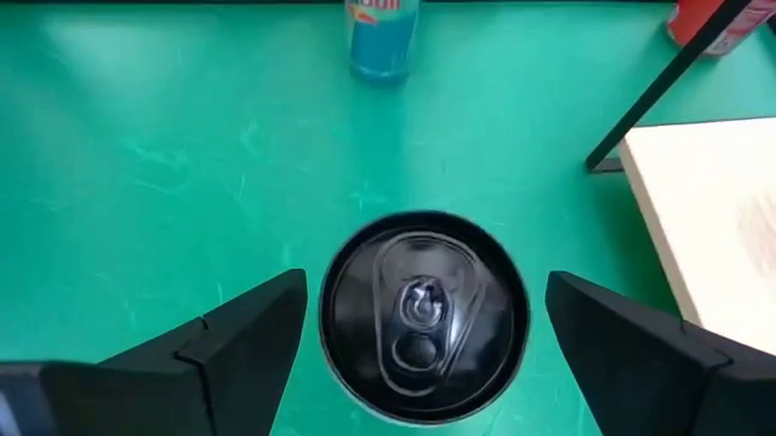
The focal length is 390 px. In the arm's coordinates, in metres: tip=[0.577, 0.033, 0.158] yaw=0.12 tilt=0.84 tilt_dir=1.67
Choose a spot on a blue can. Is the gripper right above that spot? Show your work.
Blue can: pixel (381, 18)
Where the gripper would land: (428, 297)
Gap right in the image ~ -0.018 m
Gap up in the image ~ 0.216 m
Image right, in the arm's axes = (cos(yaw), sin(yaw)) = (cos(0.12), sin(0.12)) = (0.993, 0.120)
Image up, in the arm's axes = (-sin(yaw), cos(yaw)) = (-0.120, 0.993)
Move = gap right * image right + gap up * image up = -0.018 * (0.993, 0.120) + 0.216 * (-0.120, 0.993) = (-0.044, 0.212) m
New position = tip + move = (0.577, 0.033) + (-0.044, 0.212) = (0.533, 0.245) m
Distance to move = sqrt((-0.044)**2 + 0.212**2) = 0.217 m
Lined up (within 0.02 m)? 0.217 >= 0.02, so no
